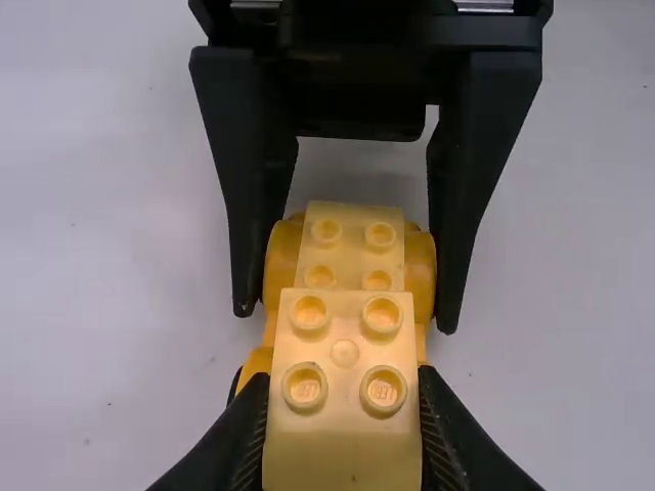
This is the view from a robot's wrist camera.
Compare the depth of the spot at pixel column 419, row 446 and the spot at pixel column 135, row 262; which is closer to the camera?

The spot at pixel column 419, row 446

What is the direct line distance between the spot at pixel column 377, row 366 and the spot at pixel column 555, row 98?

8.3 inches

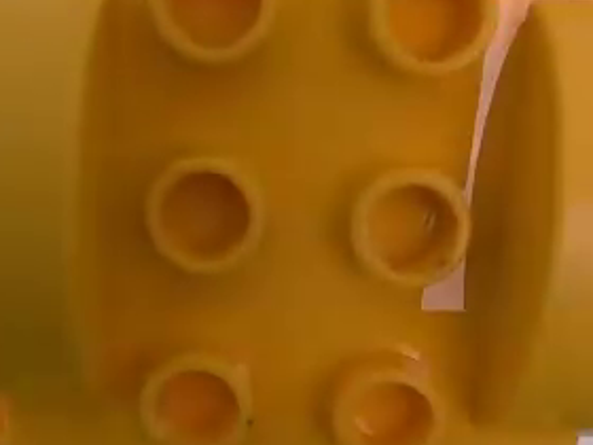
What is the direct line distance between the spot at pixel column 244, row 206 and the spot at pixel column 519, row 39?

1.0 inches

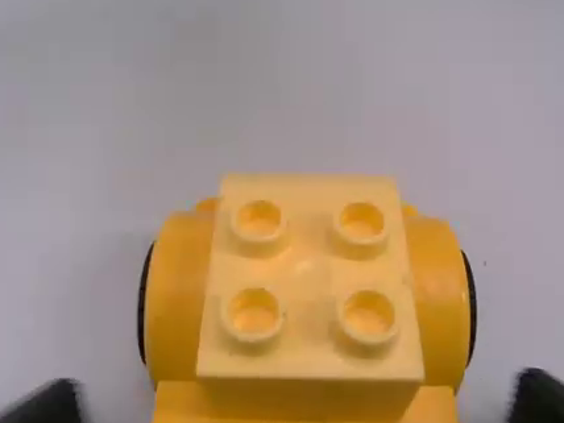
What is the direct line distance between the spot at pixel column 452, row 204 and the spot at pixel column 265, row 332?

3.4 inches

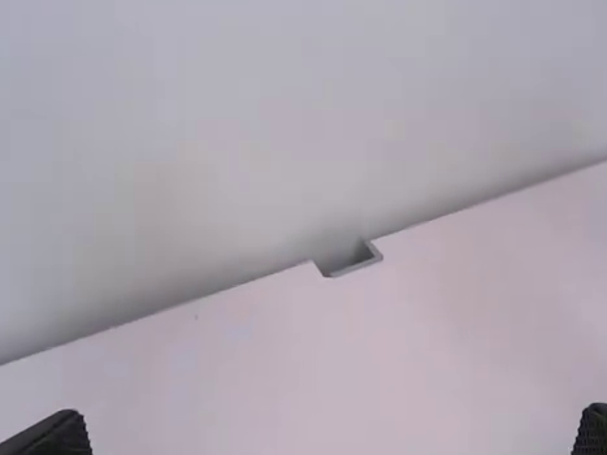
What is the direct line distance between the spot at pixel column 14, row 306 and the spot at pixel column 530, row 412?

16.5 inches

